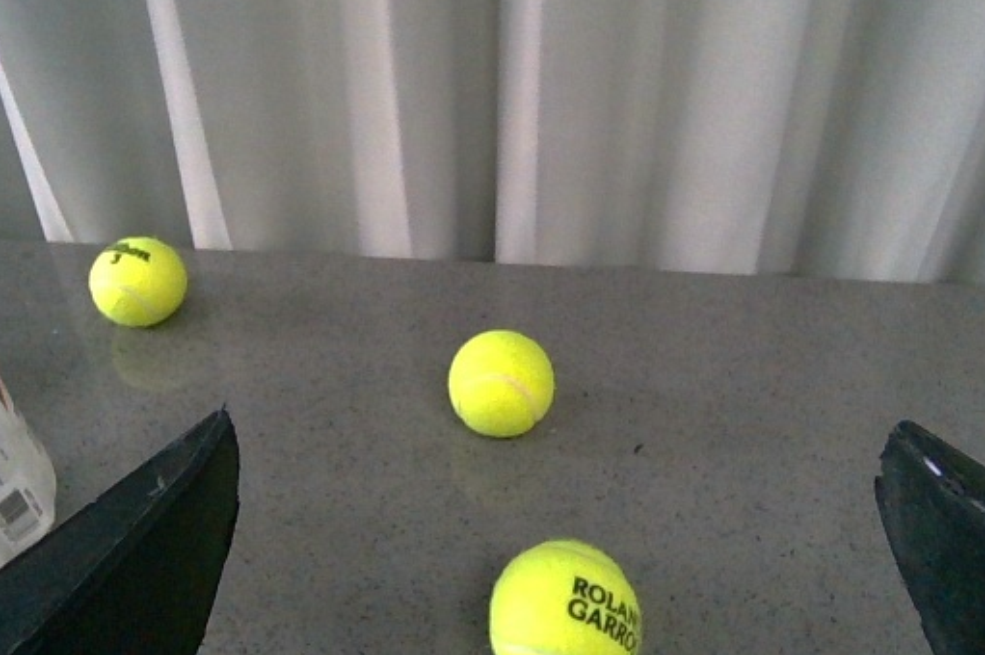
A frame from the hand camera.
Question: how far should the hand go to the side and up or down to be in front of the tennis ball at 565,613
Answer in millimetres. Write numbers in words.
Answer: right twenty-six millimetres / down two hundred seventeen millimetres

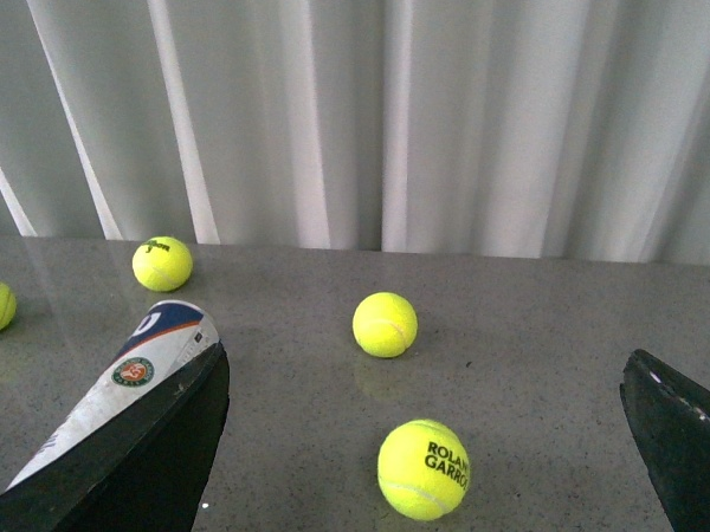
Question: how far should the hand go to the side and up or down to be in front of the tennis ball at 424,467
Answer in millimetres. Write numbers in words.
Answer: right twenty-two millimetres / down two hundred nineteen millimetres

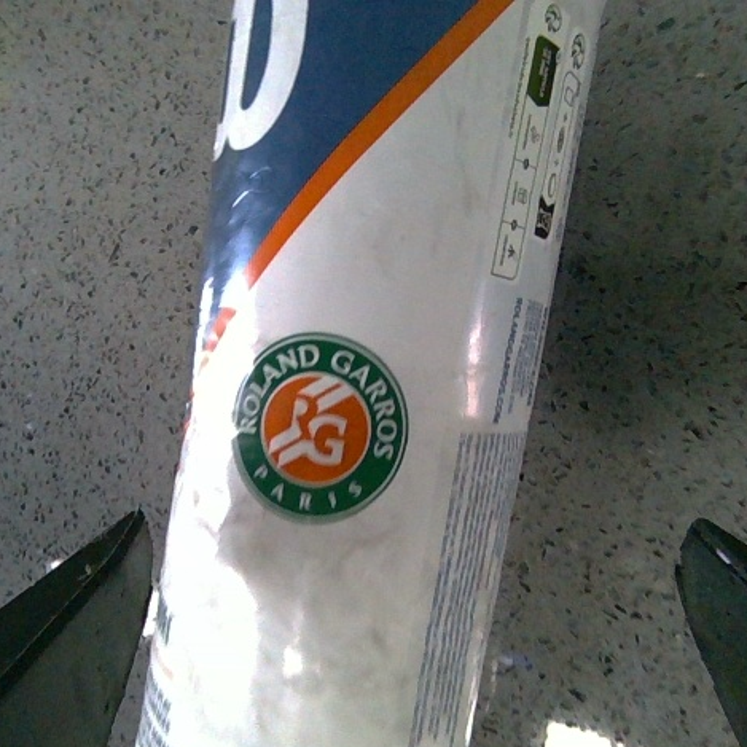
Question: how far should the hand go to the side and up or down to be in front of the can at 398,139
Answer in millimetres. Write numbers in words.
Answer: left one millimetre / up fifty-five millimetres

